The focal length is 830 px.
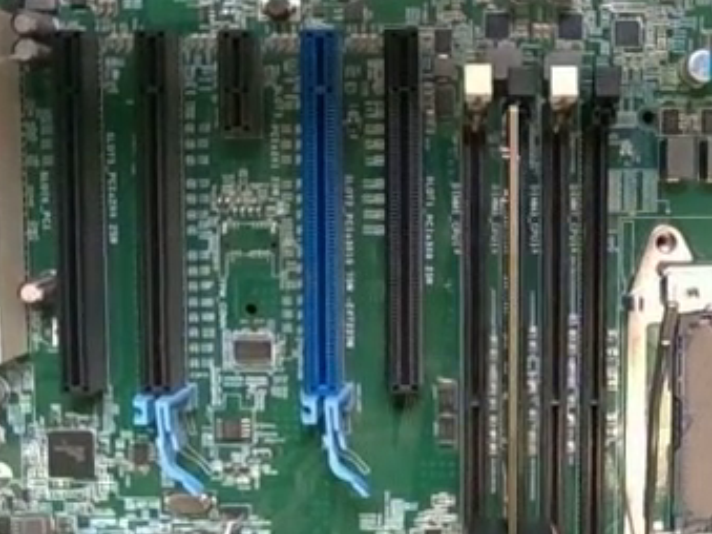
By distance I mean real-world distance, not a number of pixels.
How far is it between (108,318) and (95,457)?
0.037m

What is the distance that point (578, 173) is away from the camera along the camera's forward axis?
20.8cm

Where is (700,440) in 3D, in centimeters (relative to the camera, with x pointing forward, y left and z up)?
(21.0, -9.1, -4.6)

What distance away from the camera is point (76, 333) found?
0.218 metres

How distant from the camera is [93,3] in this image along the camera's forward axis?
0.216 meters

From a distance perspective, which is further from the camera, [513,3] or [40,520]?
[40,520]

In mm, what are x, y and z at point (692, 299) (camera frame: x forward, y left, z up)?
(206, -87, -9)

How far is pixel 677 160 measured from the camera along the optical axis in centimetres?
20.1

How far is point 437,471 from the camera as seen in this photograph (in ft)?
0.719

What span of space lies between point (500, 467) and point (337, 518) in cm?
4.5

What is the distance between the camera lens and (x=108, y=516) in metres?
0.227

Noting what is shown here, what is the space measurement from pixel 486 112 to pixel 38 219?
11.7 cm

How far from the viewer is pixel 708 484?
211mm

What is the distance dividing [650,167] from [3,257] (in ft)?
0.538

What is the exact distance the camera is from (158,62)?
0.685ft
